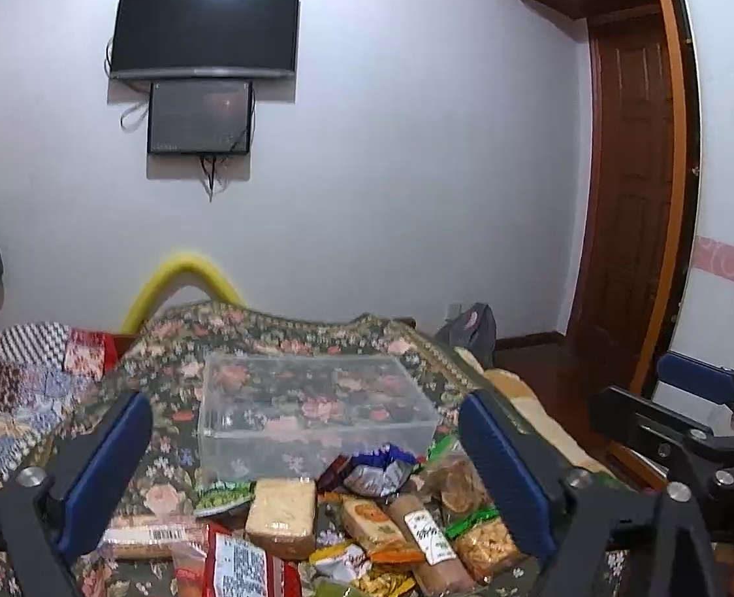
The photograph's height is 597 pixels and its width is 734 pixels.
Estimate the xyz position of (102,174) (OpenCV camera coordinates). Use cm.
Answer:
(-101.2, -48.3, 125.8)

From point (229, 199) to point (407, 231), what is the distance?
2.611 feet

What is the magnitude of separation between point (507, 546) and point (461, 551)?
4.2cm

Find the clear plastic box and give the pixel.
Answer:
(316, 406)

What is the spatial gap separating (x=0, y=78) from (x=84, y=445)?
190.3 centimetres

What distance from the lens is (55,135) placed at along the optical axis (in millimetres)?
1126

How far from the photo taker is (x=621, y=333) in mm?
1886

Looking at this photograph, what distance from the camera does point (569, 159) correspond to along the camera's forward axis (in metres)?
2.033

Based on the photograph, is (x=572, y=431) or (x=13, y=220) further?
(x=572, y=431)

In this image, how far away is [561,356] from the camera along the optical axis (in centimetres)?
223.1

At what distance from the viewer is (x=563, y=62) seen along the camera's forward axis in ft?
6.062

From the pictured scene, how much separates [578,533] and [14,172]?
1.856 metres

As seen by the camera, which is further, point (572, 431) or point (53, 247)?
point (572, 431)

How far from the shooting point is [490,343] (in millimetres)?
1772

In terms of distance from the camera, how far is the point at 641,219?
1722mm

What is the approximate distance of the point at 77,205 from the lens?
4.100 ft

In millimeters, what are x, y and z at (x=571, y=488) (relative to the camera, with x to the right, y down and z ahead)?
(47, 42, 74)

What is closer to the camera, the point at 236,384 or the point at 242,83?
the point at 236,384
